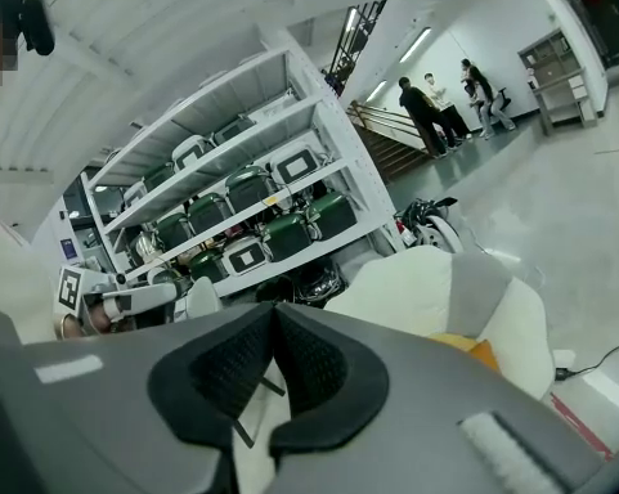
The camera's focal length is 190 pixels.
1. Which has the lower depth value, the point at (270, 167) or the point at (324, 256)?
point at (270, 167)
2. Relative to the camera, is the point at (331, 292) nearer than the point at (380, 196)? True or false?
false
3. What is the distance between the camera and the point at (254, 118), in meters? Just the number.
1.4
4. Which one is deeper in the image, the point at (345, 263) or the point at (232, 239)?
point at (345, 263)
